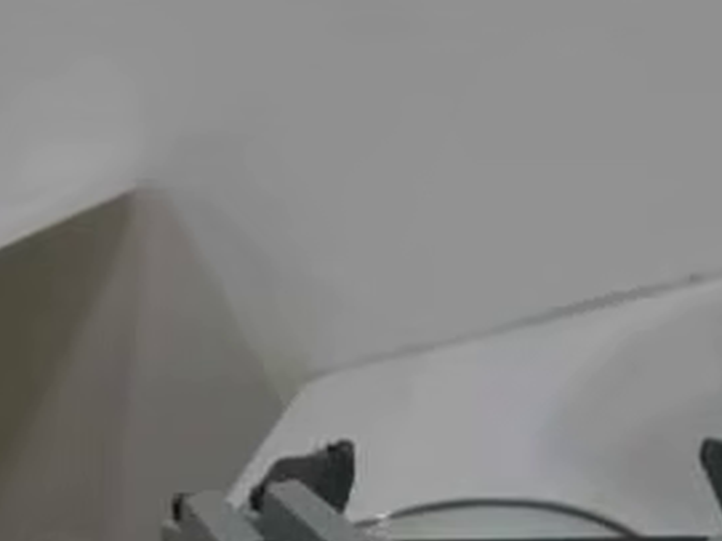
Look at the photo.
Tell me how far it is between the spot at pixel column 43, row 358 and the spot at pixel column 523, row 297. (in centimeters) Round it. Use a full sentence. Measured point to point, the spot at pixel column 43, row 358 and the spot at pixel column 523, row 297 are 44 centimeters apart.
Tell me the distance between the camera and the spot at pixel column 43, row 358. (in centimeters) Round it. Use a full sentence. Measured from the camera, the spot at pixel column 43, row 358 is 84 centimeters away.
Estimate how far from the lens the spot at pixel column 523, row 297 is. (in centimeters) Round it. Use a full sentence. The z-distance from the camera to the spot at pixel column 523, row 297 is 71 centimeters.
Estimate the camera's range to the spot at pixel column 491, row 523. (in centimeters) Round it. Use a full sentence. The distance between the camera and the spot at pixel column 491, row 523 comes out to 45 centimeters.
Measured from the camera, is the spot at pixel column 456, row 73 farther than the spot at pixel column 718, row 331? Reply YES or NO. YES
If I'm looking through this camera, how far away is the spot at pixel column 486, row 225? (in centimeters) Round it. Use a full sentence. The photo places the spot at pixel column 486, row 225 at a depth of 70 centimeters.
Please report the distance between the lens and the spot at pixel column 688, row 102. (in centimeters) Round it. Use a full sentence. The camera is separated from the spot at pixel column 688, row 102 by 63 centimeters.
